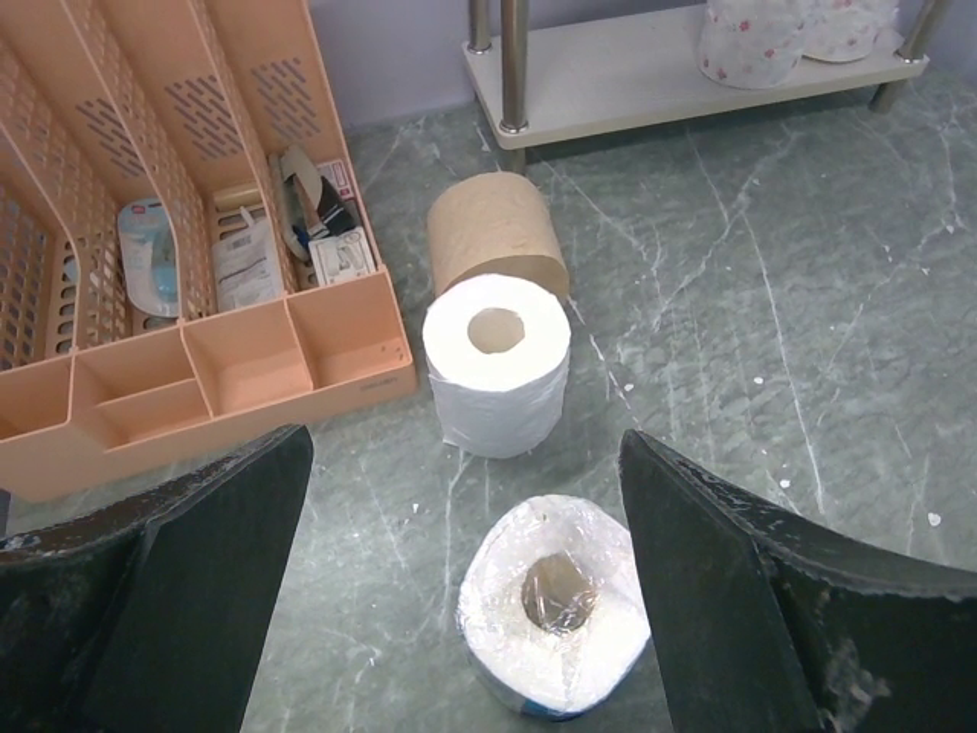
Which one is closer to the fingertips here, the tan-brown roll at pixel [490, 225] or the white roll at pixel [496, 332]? The white roll.
